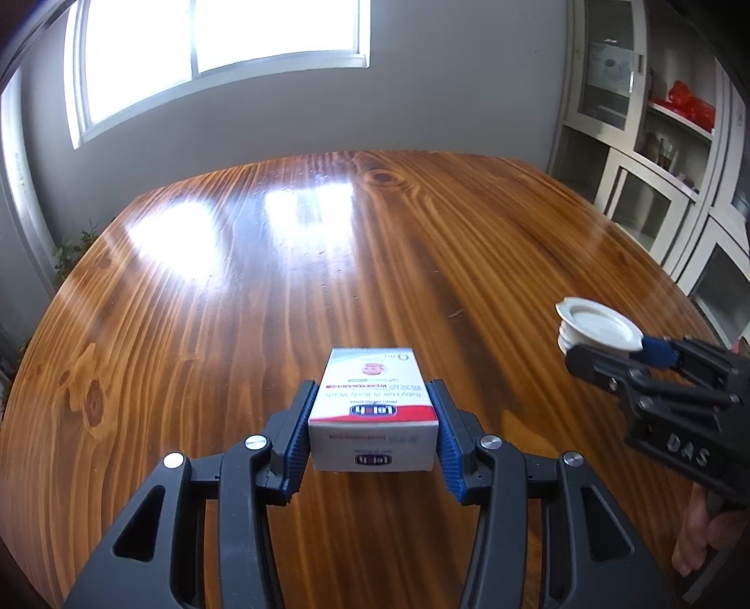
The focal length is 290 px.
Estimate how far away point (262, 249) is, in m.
0.27
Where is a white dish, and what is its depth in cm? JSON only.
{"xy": [589, 318], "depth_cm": 14.3}
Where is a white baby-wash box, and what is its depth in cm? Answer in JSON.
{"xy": [373, 419], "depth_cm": 9.5}
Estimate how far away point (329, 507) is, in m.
0.12
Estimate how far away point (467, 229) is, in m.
0.31
